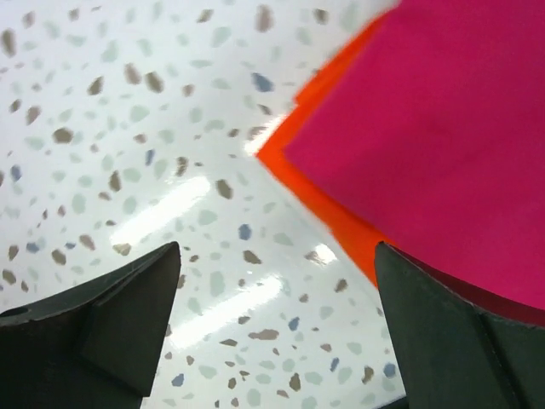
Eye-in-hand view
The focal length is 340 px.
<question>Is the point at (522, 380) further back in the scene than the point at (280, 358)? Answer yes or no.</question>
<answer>No.</answer>
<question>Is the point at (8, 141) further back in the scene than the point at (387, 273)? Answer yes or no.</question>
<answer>Yes.</answer>
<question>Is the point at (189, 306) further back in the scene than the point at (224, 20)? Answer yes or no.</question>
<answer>Yes.</answer>
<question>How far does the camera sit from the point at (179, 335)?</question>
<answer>Approximately 0.35 metres.</answer>
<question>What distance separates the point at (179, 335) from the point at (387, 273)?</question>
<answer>Approximately 0.29 metres.</answer>
